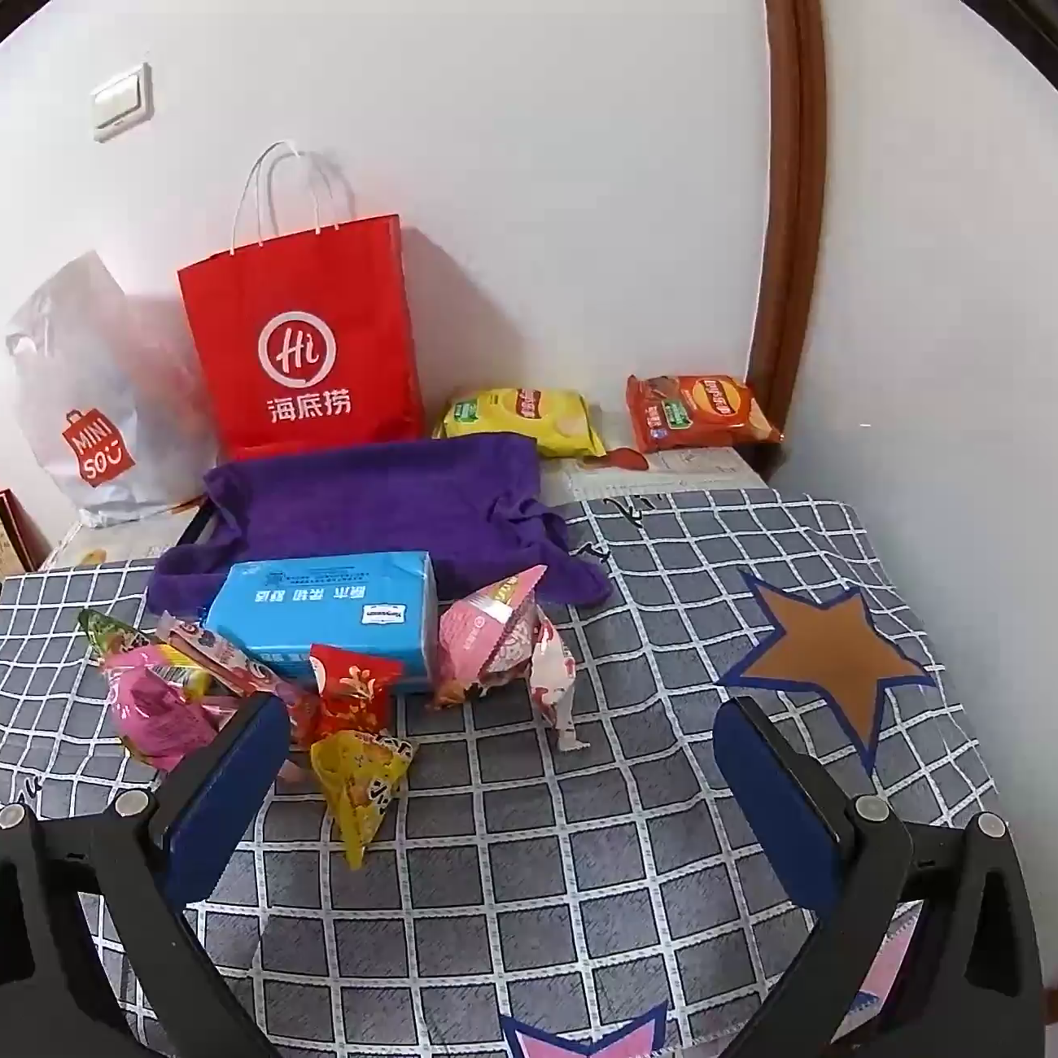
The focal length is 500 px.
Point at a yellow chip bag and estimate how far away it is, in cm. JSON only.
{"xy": [553, 417], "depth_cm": 55.4}
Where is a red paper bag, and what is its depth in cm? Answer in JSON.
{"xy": [299, 325], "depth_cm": 43.3}
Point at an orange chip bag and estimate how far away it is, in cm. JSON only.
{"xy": [675, 409], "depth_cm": 56.5}
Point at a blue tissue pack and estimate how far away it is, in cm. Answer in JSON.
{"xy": [368, 604], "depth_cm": 30.1}
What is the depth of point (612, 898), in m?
0.207
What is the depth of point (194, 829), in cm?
6.2
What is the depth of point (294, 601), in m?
0.304
